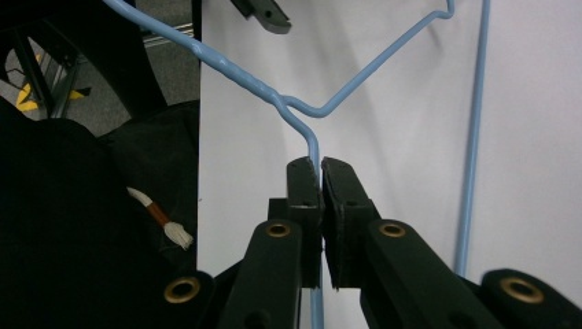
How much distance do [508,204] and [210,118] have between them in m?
0.19

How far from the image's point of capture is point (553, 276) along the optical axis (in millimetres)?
139

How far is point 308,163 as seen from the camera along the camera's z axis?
9.9 centimetres

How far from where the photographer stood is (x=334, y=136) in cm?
19.1

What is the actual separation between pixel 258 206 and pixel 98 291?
11.5cm

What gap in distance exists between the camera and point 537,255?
0.14m

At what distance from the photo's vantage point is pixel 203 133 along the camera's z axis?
20.6 centimetres

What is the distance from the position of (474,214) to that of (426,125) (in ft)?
0.20

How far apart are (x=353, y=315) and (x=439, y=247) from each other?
5.6 centimetres

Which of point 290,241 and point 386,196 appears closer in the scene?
point 290,241

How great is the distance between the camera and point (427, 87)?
0.20 meters

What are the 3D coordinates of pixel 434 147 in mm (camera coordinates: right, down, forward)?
(87, -11, 178)

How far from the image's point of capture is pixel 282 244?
0.07m

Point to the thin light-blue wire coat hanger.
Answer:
(312, 147)

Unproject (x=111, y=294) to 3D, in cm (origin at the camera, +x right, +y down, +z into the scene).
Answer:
(-11.3, 8.2, 18.8)

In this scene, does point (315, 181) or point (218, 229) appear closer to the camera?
point (315, 181)

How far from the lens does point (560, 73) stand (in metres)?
0.19

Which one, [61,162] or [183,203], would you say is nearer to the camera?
[61,162]
